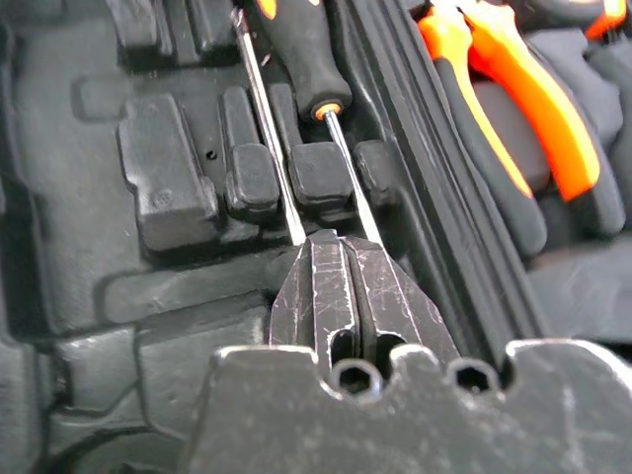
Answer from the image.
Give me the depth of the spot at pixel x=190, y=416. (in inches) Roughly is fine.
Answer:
approx. 4 in
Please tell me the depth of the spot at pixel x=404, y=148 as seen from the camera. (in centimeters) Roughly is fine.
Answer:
approx. 13 cm
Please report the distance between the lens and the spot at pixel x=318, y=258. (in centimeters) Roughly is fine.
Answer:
approx. 8 cm
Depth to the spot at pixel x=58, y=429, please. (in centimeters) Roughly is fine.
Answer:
approx. 9 cm
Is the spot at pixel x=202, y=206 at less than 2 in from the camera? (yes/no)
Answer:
no
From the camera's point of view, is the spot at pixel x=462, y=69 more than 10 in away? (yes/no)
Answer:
no
